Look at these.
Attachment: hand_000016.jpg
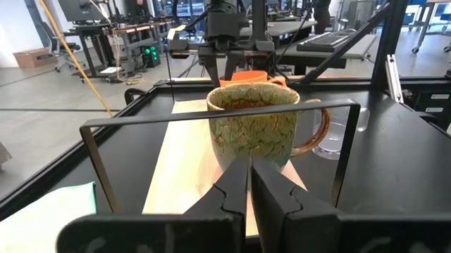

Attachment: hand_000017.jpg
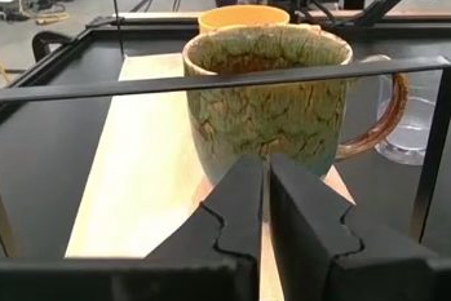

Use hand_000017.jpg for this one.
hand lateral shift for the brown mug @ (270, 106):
Right 0.013 meters.
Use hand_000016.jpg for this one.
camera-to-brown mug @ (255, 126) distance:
0.214 meters.
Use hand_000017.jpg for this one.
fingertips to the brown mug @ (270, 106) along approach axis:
0.106 meters.
